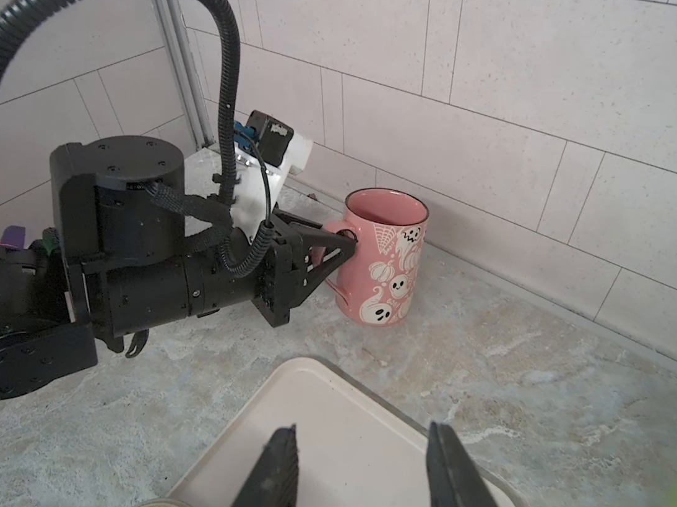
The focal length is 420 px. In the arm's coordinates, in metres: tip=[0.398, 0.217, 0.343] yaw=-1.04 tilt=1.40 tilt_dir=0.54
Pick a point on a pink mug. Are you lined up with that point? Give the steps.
Pink mug: pixel (383, 257)
Going straight down, the gripper lands: below the picture
Error right in the picture ≈ 0.012 m
Error up in the picture ≈ 0.233 m
Picture right, in the arm's axes = (cos(yaw), sin(yaw)) = (cos(-1.04), sin(-1.04)) = (0.506, -0.862)
Picture up, in the arm's axes = (-sin(yaw), cos(yaw)) = (0.862, 0.506)
Move = error right × picture right + error up × picture up = 0.012 × (0.506, -0.862) + 0.233 × (0.862, 0.506) = (0.207, 0.108) m
Target = tip + move = (0.398, 0.217) + (0.207, 0.108) = (0.605, 0.325) m
Length of the move = √(0.207² + 0.108²) = 0.233 m
Lined up (within 0.02 m)? 0.233 ≥ 0.02, so no
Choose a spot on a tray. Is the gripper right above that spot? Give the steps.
Tray: pixel (335, 391)
Going straight down, the gripper lands: below the picture
Error right in the picture ≈ -0.039 m
Error up in the picture ≈ 0.206 m
Picture right, in the arm's axes = (cos(yaw), sin(yaw)) = (cos(-1.04), sin(-1.04)) = (0.506, -0.862)
Picture up, in the arm's axes = (-sin(yaw), cos(yaw)) = (0.862, 0.506)
Move = error right × picture right + error up × picture up = -0.039 × (0.506, -0.862) + 0.206 × (0.862, 0.506) = (0.158, 0.138) m
Target = tip + move = (0.398, 0.217) + (0.158, 0.138) = (0.556, 0.355) m
Length of the move = √(0.158² + 0.138²) = 0.210 m
Lined up (within 0.02 m)? 0.210 ≥ 0.02, so no
